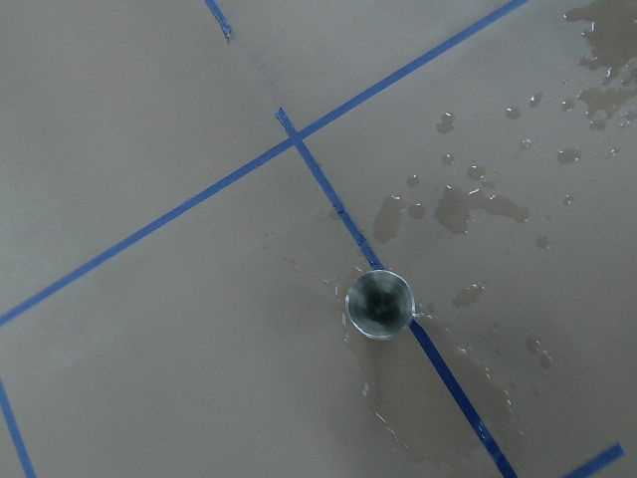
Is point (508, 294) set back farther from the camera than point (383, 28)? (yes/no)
No
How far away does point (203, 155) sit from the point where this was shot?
504 mm
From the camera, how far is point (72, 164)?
526 mm
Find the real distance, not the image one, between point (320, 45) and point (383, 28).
70 mm
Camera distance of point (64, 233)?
509 mm
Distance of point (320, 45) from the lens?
511 mm
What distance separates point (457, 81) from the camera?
478 mm
